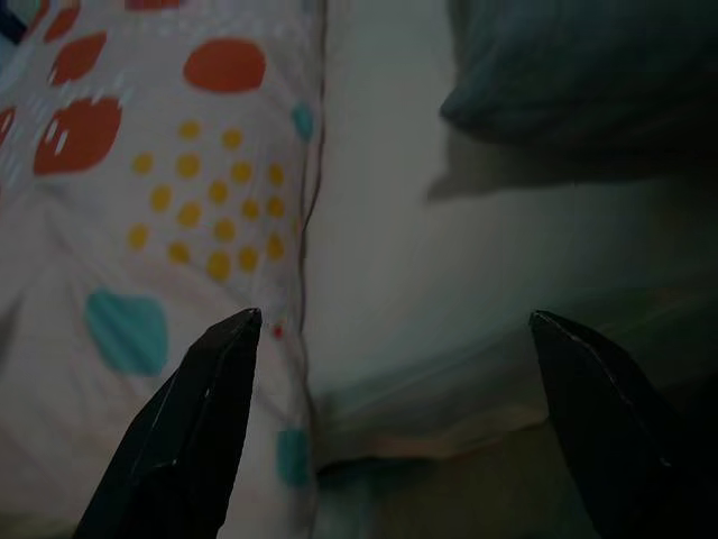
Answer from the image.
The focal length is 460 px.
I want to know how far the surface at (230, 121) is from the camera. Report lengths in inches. ~12.2 inches.
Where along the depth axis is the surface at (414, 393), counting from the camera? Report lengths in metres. ~0.319 metres.
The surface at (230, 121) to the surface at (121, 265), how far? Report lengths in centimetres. ~11.9 centimetres.
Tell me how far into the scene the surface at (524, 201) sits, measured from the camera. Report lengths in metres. ~0.336 metres.
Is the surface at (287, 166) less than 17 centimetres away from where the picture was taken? No.
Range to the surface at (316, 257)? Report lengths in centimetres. ~36.4 centimetres.
